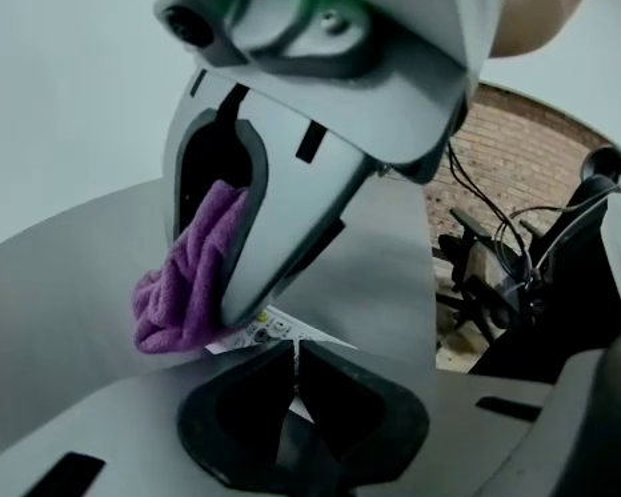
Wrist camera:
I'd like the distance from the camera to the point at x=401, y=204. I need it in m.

0.45

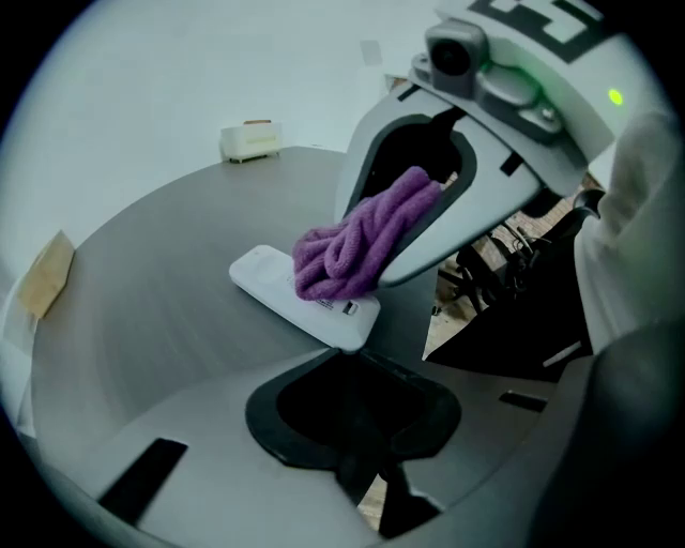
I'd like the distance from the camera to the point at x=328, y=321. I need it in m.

0.10

